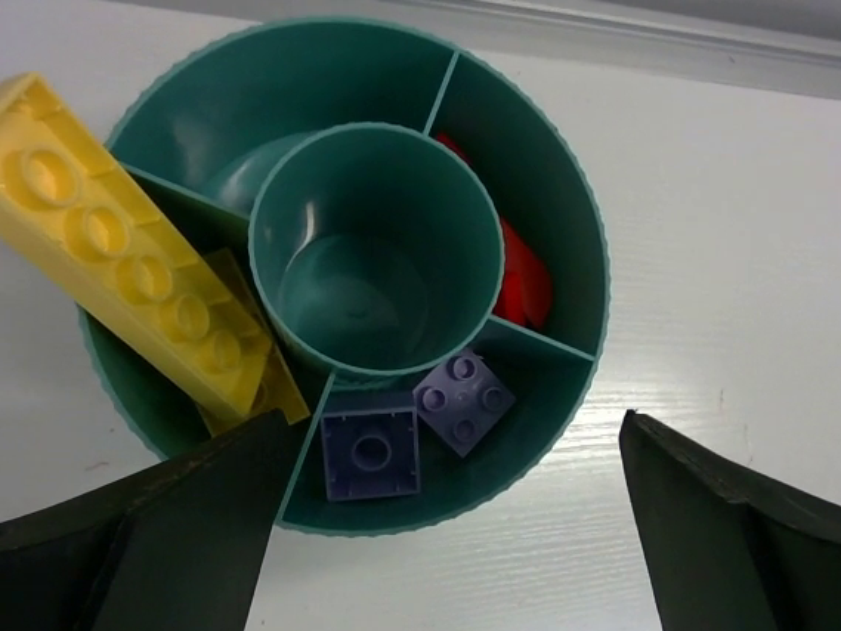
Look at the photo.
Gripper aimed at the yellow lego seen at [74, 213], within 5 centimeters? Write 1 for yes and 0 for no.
0
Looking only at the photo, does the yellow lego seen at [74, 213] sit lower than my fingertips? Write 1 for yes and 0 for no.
0
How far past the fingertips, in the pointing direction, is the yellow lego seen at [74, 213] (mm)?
29
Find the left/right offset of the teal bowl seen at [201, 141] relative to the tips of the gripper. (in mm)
left by 82
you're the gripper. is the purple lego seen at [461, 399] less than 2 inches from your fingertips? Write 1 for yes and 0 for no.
0
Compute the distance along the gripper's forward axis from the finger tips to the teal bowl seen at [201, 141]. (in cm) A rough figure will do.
9
